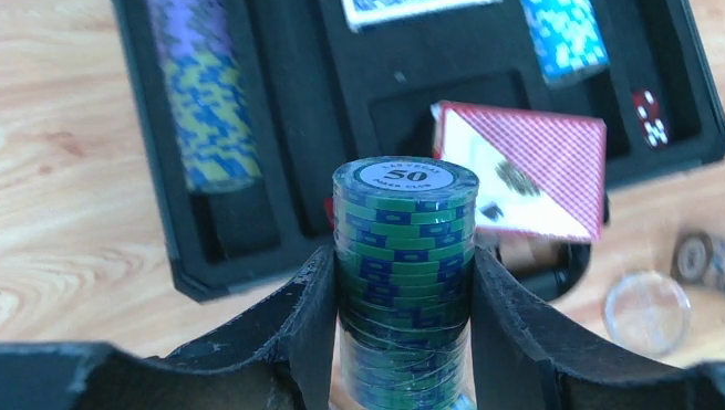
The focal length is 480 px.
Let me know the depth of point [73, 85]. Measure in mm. Approximately 320mm.
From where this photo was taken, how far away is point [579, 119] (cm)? I'd estimate 24.6cm.
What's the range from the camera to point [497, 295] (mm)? Approximately 101mm.
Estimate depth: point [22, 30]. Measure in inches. The camera is 12.7in from point [22, 30].
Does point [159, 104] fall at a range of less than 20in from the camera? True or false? true
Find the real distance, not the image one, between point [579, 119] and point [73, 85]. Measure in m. Straight line: 0.309m.
